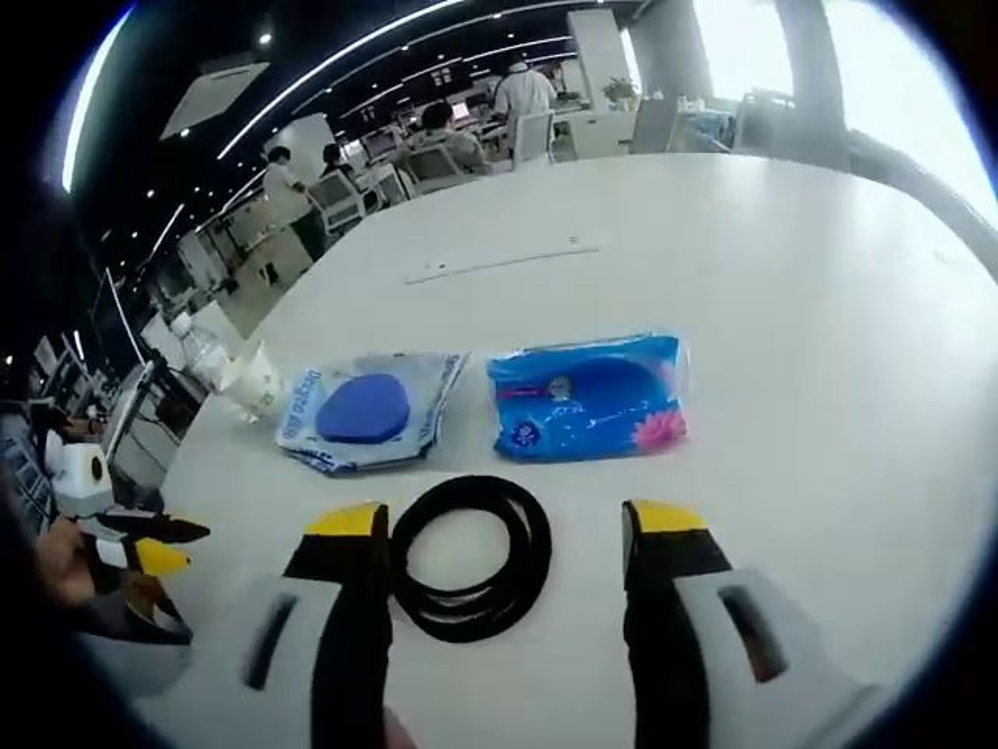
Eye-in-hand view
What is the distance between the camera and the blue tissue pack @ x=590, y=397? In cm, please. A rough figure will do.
22

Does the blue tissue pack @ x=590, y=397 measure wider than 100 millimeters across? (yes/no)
no

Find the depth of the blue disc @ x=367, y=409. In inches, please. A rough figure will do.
11

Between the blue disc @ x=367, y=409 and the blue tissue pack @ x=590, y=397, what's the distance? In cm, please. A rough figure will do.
19

